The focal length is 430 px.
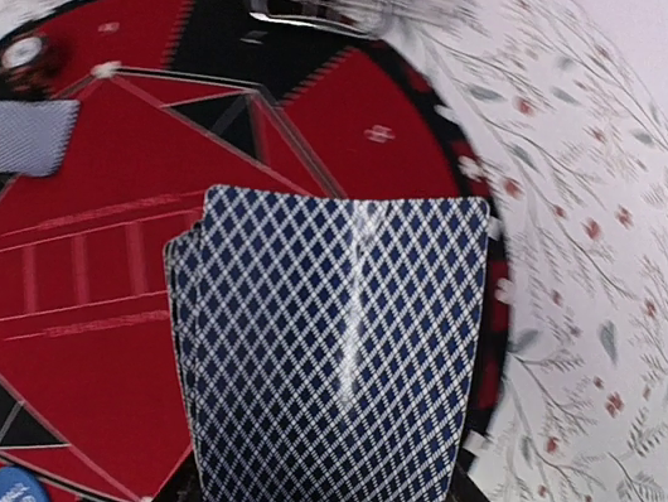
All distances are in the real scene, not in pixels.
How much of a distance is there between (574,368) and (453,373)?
22.8 cm

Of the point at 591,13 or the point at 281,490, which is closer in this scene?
the point at 281,490

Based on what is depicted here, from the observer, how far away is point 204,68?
266 mm

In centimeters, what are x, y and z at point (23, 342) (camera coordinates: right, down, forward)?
(-18.5, 5.6, 20.7)

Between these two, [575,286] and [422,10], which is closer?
[575,286]

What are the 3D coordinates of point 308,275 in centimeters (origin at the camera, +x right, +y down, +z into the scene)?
(-0.5, 0.4, 7.7)

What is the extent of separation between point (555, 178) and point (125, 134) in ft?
0.976

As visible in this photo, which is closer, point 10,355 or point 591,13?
point 10,355

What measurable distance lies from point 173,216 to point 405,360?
7.82 inches

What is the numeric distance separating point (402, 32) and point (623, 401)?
317 millimetres

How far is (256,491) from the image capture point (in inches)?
2.88

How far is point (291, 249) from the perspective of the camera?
0.255 feet

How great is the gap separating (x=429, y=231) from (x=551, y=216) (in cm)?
23.7

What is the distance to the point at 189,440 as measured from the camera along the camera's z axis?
20.9cm

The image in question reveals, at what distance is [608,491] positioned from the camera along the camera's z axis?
0.229 metres

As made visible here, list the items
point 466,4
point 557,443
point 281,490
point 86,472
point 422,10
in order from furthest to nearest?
1. point 466,4
2. point 422,10
3. point 557,443
4. point 86,472
5. point 281,490

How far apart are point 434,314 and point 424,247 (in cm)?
1.2

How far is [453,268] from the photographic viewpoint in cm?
7.7

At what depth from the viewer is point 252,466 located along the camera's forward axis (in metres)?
0.073

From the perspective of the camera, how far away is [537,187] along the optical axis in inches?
10.92

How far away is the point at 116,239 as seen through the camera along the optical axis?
23.0 cm

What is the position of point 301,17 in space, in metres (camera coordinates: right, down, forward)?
(-0.022, -0.167, 0.277)

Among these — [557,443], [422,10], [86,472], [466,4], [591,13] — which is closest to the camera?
[86,472]
